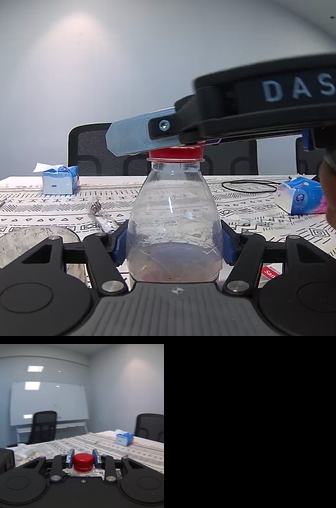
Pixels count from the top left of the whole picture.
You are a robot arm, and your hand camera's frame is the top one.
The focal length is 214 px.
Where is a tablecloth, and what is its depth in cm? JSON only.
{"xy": [16, 209], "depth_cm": 41.6}
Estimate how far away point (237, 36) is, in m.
1.748
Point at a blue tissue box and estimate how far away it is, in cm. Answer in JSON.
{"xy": [59, 181], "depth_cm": 57.4}
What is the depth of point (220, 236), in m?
0.110
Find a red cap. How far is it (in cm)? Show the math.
Location: (174, 153)
Endpoints: (148, 155), (202, 153)
Size in pixels = sqrt((202 - 148)^2 + (155 - 153)^2) = 54 px
True size ≈ 2.8 cm
Depth = focal length * true size / size in pixels = 214 * 2.8 / 54 = 11.1 cm
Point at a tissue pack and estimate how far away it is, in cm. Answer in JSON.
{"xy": [303, 196], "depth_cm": 46.0}
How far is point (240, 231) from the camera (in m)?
0.386
